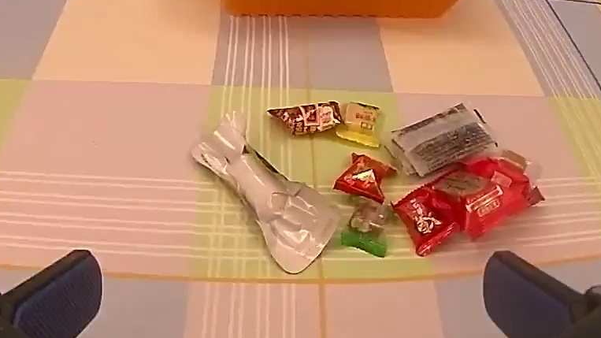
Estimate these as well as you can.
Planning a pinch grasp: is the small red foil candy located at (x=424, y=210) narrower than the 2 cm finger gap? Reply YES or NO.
NO.
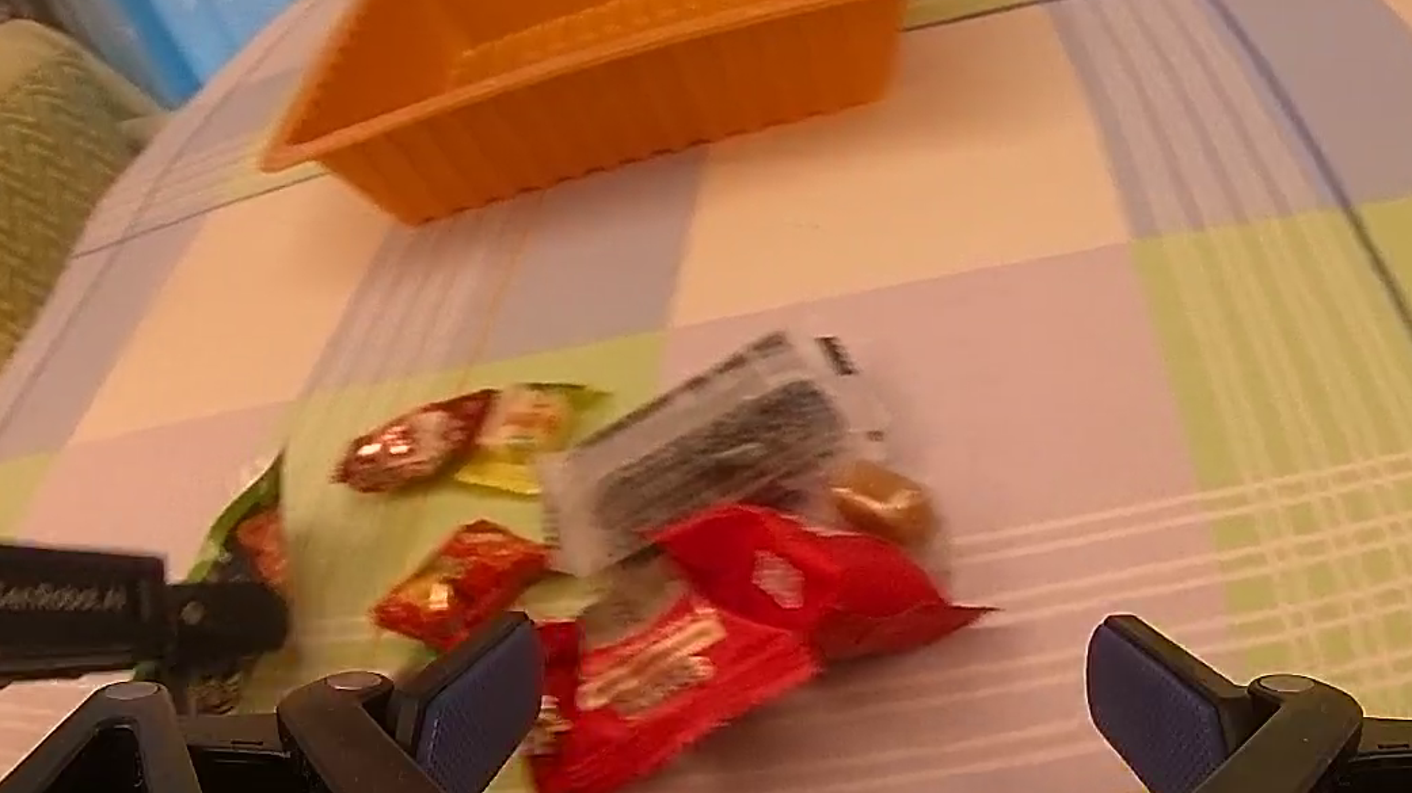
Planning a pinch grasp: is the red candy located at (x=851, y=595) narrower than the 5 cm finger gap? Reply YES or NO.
YES.
